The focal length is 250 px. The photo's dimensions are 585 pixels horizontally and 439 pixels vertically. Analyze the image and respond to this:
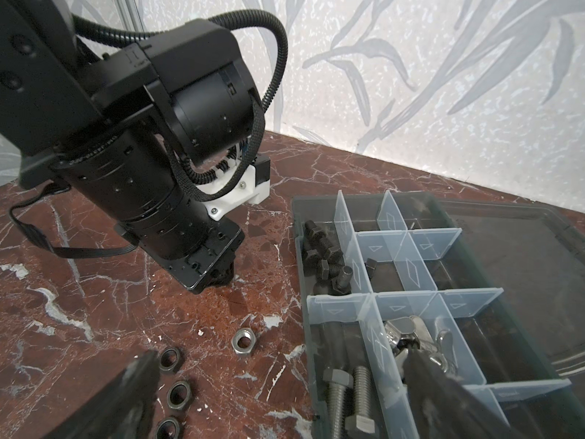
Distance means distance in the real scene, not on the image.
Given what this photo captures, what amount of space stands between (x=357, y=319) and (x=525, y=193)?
421 millimetres

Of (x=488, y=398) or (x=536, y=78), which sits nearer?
(x=488, y=398)

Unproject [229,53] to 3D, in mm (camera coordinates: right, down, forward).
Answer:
(-37, -89, 141)

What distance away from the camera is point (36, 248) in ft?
1.075

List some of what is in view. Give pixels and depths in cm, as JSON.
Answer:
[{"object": "containers", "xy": [487, 342], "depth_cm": 26.4}]

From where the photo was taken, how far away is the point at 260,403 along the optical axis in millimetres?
222

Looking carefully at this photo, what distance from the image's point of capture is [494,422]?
6.3 cm

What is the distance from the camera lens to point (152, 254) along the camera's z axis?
7.79 inches

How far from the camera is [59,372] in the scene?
0.229 meters

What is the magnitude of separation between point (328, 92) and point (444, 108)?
20.9cm

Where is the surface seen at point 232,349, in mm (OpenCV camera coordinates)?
(-63, 126, 252)

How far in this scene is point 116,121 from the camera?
126 mm

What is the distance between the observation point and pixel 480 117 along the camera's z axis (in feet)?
1.414

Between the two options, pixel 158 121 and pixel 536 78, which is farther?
pixel 536 78

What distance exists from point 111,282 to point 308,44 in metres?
0.496

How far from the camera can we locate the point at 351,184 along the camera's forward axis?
1.465 ft

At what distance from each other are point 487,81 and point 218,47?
44.4cm

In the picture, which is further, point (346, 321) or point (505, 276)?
point (505, 276)
